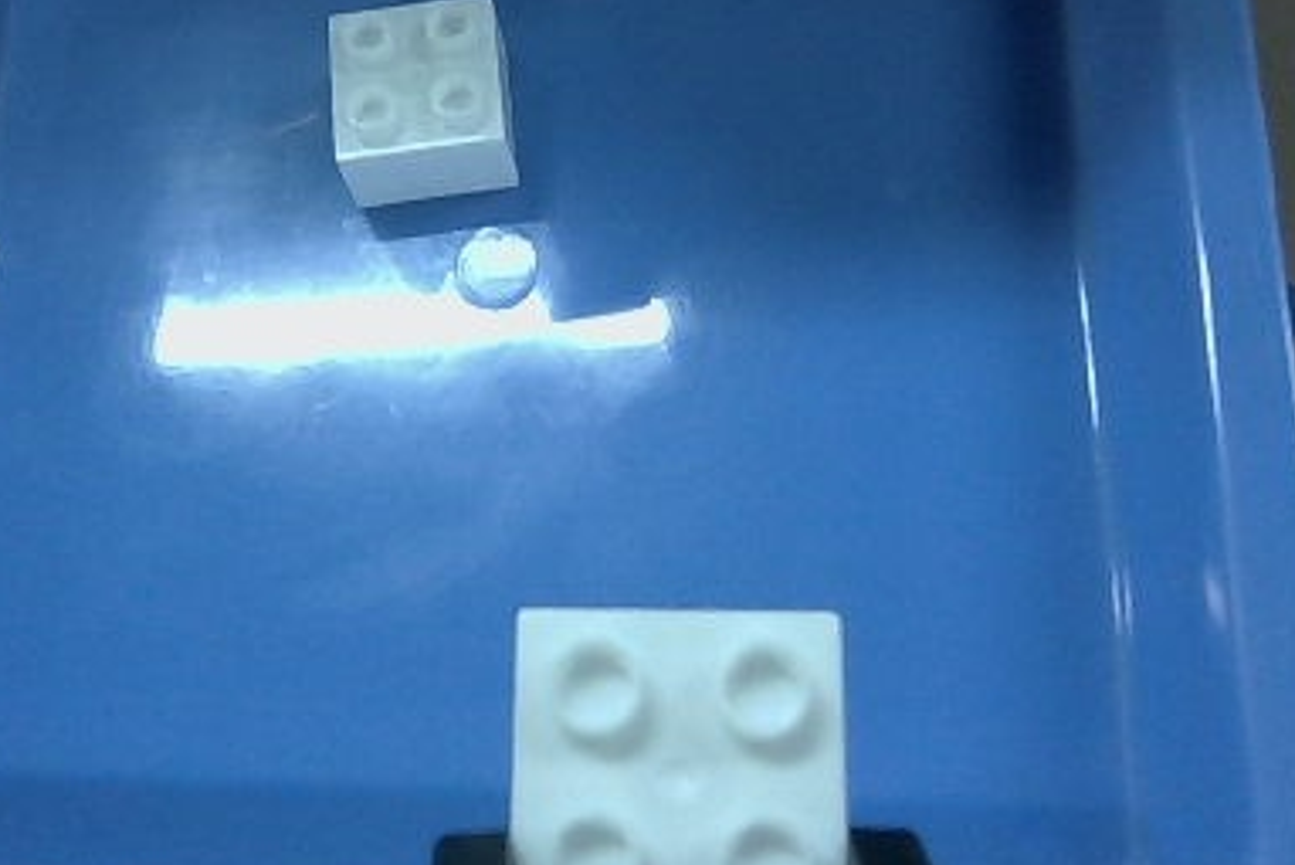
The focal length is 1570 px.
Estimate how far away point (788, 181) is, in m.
0.297
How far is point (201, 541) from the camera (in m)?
0.284
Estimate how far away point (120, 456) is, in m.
0.291
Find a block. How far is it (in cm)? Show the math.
Location: (676, 802)
Endpoints: (514, 779), (842, 784)
Apparent size = √((842 - 514)² + (784 - 779)²) = 328 px
Physical size ≈ 3.1 cm
Depth = focal length · physical size / apparent size = 1570 · 3.1 / 328 = 14.8 cm
